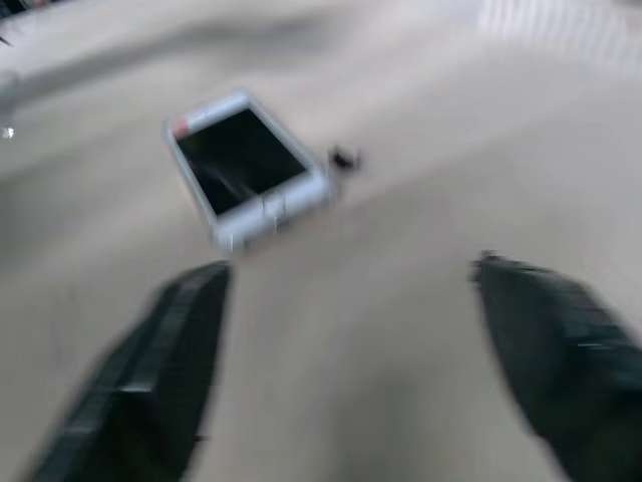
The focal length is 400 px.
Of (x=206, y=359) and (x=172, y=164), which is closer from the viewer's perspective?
(x=206, y=359)

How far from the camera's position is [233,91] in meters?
0.267

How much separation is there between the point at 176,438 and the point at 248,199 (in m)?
0.130

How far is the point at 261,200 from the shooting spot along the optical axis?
0.597ft

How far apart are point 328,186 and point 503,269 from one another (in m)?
0.107

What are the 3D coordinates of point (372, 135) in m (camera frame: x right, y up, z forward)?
(0.029, 0.053, 0.200)

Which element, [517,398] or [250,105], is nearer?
[517,398]

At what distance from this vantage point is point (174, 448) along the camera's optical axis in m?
0.065

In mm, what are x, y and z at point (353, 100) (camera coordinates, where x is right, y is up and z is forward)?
(22, 80, 226)

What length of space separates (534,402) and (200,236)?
145mm

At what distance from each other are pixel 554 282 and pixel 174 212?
0.169 meters

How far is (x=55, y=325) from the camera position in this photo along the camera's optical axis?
0.533 feet

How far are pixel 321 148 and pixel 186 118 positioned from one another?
10.3cm

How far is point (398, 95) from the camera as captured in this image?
219 millimetres

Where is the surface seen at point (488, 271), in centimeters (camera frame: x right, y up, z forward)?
(4.1, -0.7, 9.3)

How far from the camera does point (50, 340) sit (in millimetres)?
157

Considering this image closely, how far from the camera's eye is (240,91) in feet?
0.868

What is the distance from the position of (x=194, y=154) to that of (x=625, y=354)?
0.686 ft

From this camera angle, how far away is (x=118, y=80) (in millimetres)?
323

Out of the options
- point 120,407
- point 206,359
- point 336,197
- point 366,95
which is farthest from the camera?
point 366,95

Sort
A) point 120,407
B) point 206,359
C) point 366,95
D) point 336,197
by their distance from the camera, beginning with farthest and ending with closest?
point 366,95 → point 336,197 → point 206,359 → point 120,407

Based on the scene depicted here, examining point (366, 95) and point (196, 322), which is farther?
point (366, 95)

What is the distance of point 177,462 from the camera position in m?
0.067
